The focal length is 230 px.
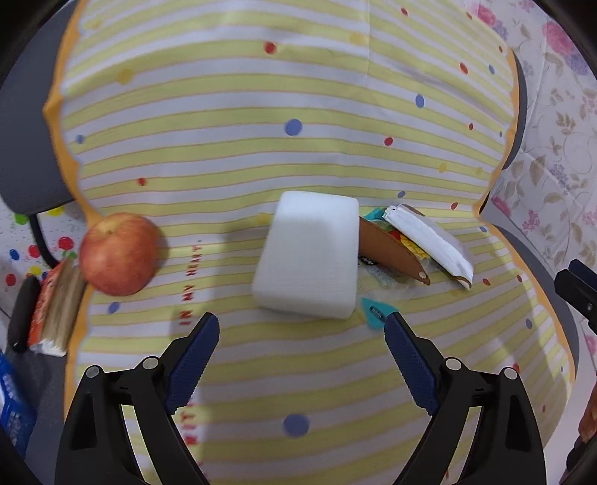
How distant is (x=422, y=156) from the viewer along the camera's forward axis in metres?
0.216

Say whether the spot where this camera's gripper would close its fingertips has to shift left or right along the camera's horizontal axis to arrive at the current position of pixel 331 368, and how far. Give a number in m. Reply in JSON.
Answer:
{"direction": "right", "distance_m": 0.021}

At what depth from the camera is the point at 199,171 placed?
0.170m

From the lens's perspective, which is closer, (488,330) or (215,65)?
(215,65)

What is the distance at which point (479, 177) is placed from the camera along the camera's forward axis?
257mm

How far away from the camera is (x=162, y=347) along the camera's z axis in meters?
0.140

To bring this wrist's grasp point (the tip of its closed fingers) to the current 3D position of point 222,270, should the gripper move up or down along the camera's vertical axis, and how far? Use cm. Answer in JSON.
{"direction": "up", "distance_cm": 2.0}

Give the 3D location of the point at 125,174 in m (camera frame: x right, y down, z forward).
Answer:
(-0.155, -0.070, 0.151)

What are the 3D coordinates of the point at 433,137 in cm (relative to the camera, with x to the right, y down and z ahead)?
(14.8, -13.0, 20.1)

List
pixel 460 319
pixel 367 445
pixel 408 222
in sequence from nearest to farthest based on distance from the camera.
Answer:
pixel 367 445, pixel 460 319, pixel 408 222

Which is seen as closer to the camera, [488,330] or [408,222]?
[488,330]

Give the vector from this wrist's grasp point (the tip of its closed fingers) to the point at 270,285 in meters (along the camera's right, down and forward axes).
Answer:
(-0.020, -0.014, 0.020)

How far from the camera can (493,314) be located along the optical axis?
17.6cm

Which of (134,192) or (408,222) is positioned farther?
(408,222)

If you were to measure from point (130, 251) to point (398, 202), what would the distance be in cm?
29.2

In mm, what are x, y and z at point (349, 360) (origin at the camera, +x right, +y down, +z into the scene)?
(33, 73, 142)

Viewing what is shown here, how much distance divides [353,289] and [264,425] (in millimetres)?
104

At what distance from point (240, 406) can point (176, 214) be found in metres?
0.172

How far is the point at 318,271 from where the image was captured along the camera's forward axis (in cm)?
15.3

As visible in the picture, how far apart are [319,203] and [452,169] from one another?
0.202 m

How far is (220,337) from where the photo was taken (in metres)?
0.149

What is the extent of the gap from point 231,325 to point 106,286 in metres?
0.114

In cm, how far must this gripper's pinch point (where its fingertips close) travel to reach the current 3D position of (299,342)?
3.4

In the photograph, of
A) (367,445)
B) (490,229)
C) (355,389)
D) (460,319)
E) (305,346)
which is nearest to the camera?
(367,445)

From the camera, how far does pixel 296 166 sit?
0.642 ft

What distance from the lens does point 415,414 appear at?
11.1cm

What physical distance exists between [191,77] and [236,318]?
0.182m
